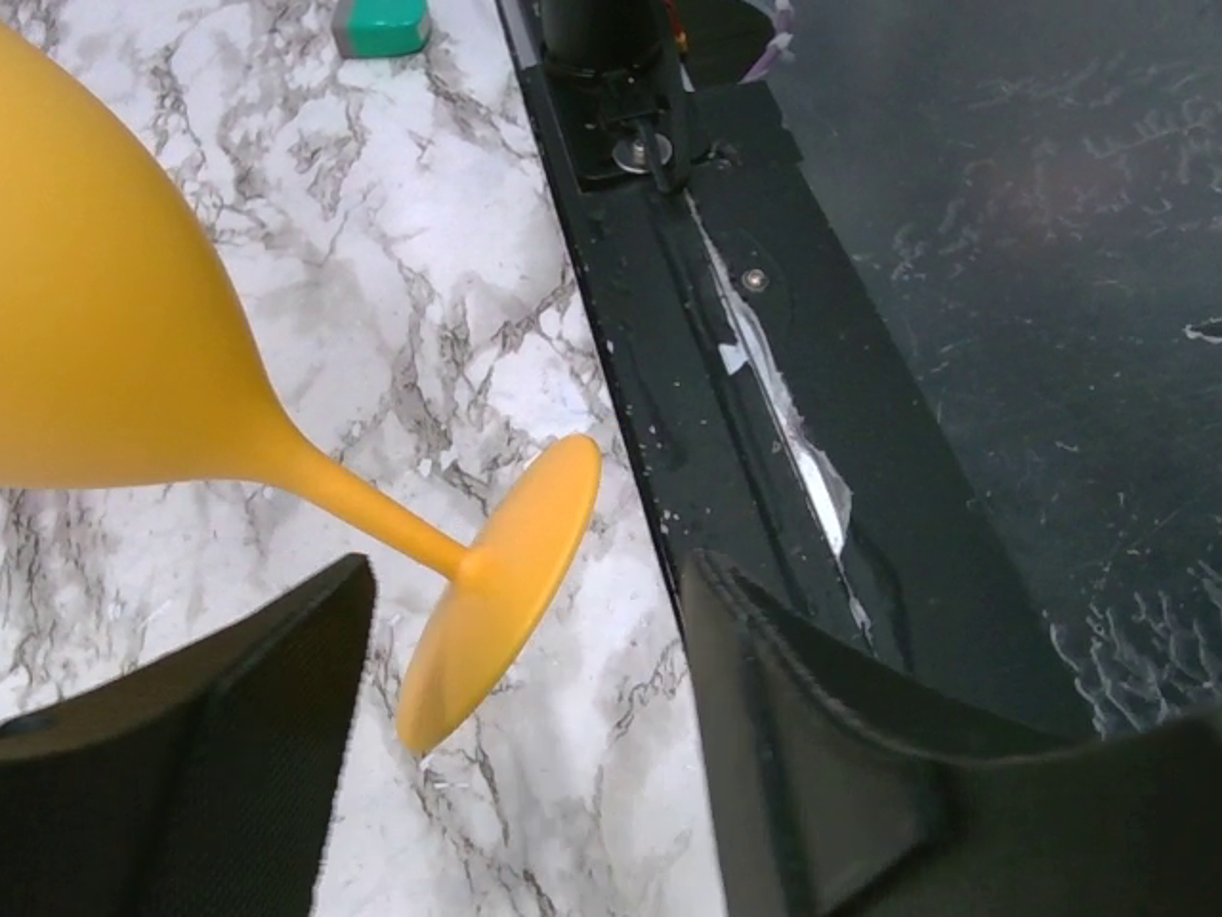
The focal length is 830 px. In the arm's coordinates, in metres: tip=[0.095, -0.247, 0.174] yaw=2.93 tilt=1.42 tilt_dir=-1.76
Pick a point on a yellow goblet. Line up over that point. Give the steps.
Yellow goblet: pixel (0, 333)
Spot straight below the gripper: (528, 577)
Gap right in the image ≈ -0.073 m
Gap up in the image ≈ 0.019 m
Image right, in the arm's axes = (cos(yaw), sin(yaw)) = (cos(2.93), sin(2.93)) = (-0.978, 0.210)
Image up, in the arm's axes = (-sin(yaw), cos(yaw)) = (-0.210, -0.978)
Move = gap right × image right + gap up × image up = -0.073 × (-0.978, 0.210) + 0.019 × (-0.210, -0.978) = (0.067, -0.034) m
New position = tip + move = (0.095, -0.247) + (0.067, -0.034) = (0.162, -0.281) m
Distance to move = √(0.067² + (-0.034)²) = 0.075 m
Lined up before moving (within 0.02 m)? 0.075 ≥ 0.02, so no
